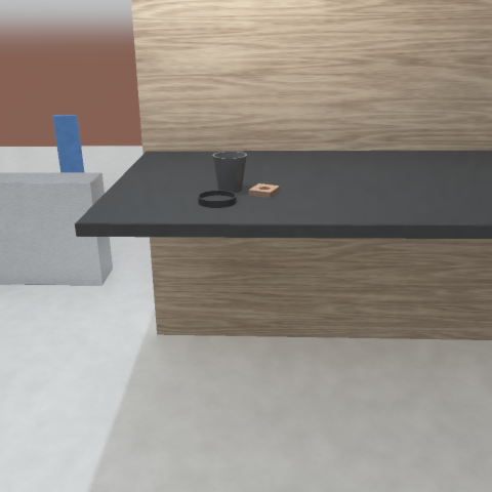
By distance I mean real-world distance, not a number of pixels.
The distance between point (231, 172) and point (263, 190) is 3.4 in.
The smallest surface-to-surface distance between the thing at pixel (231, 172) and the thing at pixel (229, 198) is 1.2 in.
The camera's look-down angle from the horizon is 22 degrees.
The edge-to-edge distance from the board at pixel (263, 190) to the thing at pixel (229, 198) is 1.9 in.
